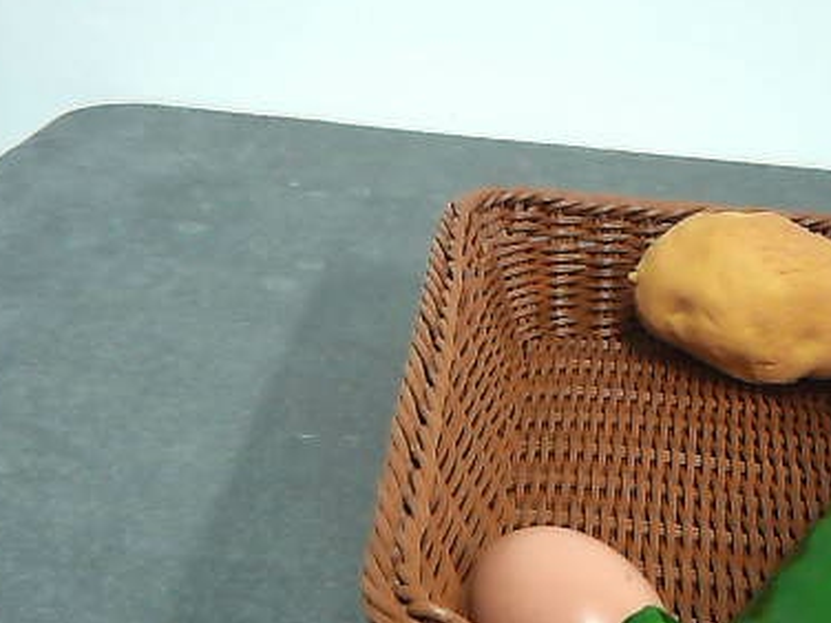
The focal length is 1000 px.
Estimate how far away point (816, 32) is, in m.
0.664
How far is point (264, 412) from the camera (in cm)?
38.6
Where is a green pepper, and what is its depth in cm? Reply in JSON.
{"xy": [825, 577], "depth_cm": 27.2}
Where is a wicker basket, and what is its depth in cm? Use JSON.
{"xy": [493, 341], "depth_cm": 38.6}
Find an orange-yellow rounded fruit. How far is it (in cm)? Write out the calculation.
Pixel: (752, 294)
Opposite edges: (718, 372), (794, 221)
Size in pixels = √((794 - 718)² + (372 - 221)²) = 169 px
Real size ≈ 6.4 cm
Depth = focal length · real size / size in pixels = 1000 · 6.4 / 169 = 37.9 cm
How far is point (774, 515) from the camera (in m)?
0.345
